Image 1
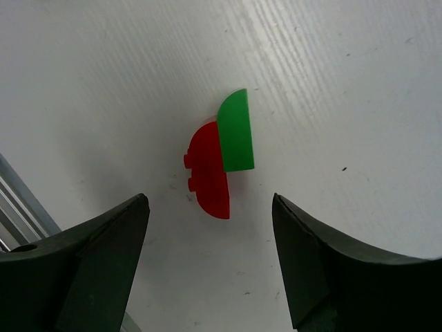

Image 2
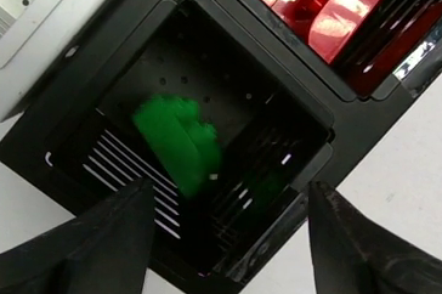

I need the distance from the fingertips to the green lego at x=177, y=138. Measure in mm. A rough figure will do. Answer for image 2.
95 millimetres in a straight line.

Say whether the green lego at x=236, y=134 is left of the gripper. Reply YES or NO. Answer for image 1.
NO

